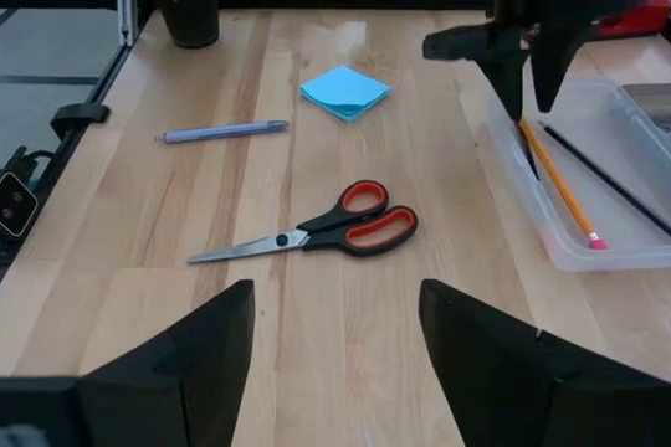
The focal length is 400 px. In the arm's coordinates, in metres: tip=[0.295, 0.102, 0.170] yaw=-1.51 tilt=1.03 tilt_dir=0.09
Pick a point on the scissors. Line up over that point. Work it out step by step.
Scissors: at (327, 231)
Where the gripper would land: (328, 436)
Gap right in the image ≈ 0.008 m
Gap up in the image ≈ 0.157 m
Image right, in the arm's axes = (cos(yaw), sin(yaw)) = (cos(-1.51), sin(-1.51)) = (0.061, -0.998)
Image up, in the arm's axes = (-sin(yaw), cos(yaw)) = (0.998, 0.061)
Move = gap right · image right + gap up · image up = 0.008 · (0.061, -0.998) + 0.157 · (0.998, 0.061) = (0.157, 0.002) m
New position = tip + move = (0.295, 0.102) + (0.157, 0.002) = (0.452, 0.104) m
Distance to move = √(0.157² + 0.002²) = 0.157 m
Lined up before moving (within 0.02 m)? 0.157 ≥ 0.02, so no
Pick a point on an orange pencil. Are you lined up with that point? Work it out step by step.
Orange pencil: at (598, 243)
Where the gripper would land: (328, 436)
Gap right in the image ≈ 0.226 m
Gap up in the image ≈ 0.136 m
Image right, in the arm's axes = (cos(yaw), sin(yaw)) = (cos(-1.51), sin(-1.51)) = (0.061, -0.998)
Image up, in the arm's axes = (-sin(yaw), cos(yaw)) = (0.998, 0.061)
Move = gap right · image right + gap up · image up = 0.226 · (0.061, -0.998) + 0.136 · (0.998, 0.061) = (0.150, -0.217) m
New position = tip + move = (0.295, 0.102) + (0.150, -0.217) = (0.445, -0.115) m
Distance to move = √(0.150² + (-0.217)²) = 0.264 m
Lined up (within 0.02 m)? 0.264 ≥ 0.02, so no
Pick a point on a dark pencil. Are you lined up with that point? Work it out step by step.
Dark pencil: at (664, 225)
Where the gripper would land: (328, 436)
Gap right in the image ≈ 0.291 m
Gap up in the image ≈ 0.156 m
Image right, in the arm's axes = (cos(yaw), sin(yaw)) = (cos(-1.51), sin(-1.51)) = (0.061, -0.998)
Image up, in the arm's axes = (-sin(yaw), cos(yaw)) = (0.998, 0.061)
Move = gap right · image right + gap up · image up = 0.291 · (0.061, -0.998) + 0.156 · (0.998, 0.061) = (0.173, -0.281) m
New position = tip + move = (0.295, 0.102) + (0.173, -0.281) = (0.468, -0.179) m
Distance to move = √(0.173² + (-0.281)²) = 0.330 m
Lined up (within 0.02 m)? 0.330 ≥ 0.02, so no
